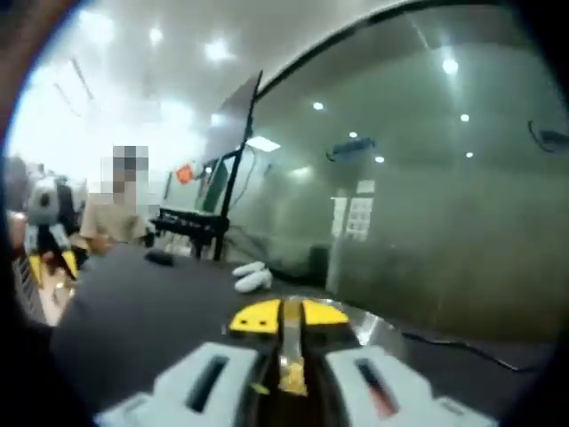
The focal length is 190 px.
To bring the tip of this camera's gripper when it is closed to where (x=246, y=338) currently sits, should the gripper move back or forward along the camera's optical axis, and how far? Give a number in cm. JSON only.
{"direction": "back", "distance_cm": 6.0}

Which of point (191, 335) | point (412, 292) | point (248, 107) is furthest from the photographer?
point (248, 107)

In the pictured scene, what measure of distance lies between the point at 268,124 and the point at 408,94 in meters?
1.09

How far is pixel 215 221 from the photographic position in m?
0.85

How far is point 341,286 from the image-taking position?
0.60 metres

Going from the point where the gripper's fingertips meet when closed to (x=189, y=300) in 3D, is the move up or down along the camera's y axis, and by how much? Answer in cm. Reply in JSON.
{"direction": "down", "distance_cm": 12.3}

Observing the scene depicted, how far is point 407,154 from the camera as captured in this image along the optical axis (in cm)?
46.3

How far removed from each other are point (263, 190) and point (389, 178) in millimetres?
810

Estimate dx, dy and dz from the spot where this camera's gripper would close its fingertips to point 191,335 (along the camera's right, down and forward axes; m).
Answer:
(-0.167, 0.129, 0.084)

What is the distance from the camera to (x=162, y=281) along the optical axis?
356mm

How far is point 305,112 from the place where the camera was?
3.128ft

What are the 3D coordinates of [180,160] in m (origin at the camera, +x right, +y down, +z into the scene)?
(-2.196, -1.075, 3.045)

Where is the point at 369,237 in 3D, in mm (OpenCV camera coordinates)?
(237, 69, 544)

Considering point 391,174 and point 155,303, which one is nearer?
point 155,303

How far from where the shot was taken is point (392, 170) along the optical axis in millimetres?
504

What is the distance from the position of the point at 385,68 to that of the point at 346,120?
31.6cm

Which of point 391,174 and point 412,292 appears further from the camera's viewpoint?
point 391,174

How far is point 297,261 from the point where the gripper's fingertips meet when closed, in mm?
689

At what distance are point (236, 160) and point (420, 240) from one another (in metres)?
0.86

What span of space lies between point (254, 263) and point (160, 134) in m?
3.54

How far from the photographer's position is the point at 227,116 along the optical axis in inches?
31.06

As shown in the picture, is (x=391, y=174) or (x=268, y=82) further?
(x=268, y=82)

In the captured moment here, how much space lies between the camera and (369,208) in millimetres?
560

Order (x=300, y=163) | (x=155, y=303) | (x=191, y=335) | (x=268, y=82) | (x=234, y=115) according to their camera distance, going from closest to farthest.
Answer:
(x=191, y=335) < (x=155, y=303) < (x=234, y=115) < (x=300, y=163) < (x=268, y=82)

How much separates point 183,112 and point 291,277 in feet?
10.73

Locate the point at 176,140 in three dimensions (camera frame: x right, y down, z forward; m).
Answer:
(-2.238, -1.438, 2.875)

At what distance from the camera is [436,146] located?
0.38 metres
